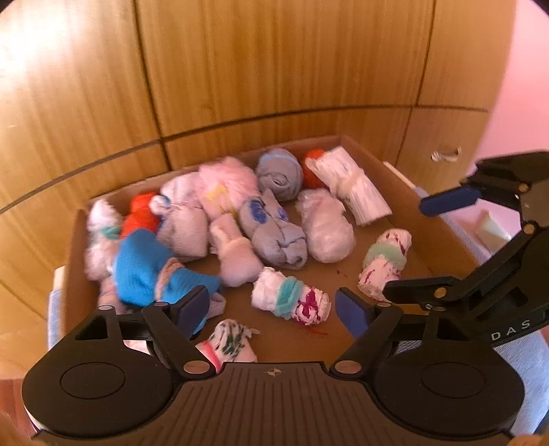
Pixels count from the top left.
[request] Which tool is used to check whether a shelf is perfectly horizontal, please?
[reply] A spirit level
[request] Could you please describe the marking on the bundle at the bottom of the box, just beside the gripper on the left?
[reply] It has a black and white pattern next to a reddish-pink area.
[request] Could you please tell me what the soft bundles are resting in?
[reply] They are resting in an open brown box.
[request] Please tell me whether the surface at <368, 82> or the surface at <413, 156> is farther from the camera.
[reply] When the surface at <368, 82> and the surface at <413, 156> are compared by camera distance, the farther is the surface at <413, 156>.
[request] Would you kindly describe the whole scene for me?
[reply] An open brown box holds many soft, rolled fabric bundles in pink, grey, blue, white and red. Black gripper parts reach in from the bottom and right edges of the view. Behind the box is a wooden surface with visible grain.
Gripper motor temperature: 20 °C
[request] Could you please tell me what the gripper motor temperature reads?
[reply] The gripper motor temperature reads 20 °C.
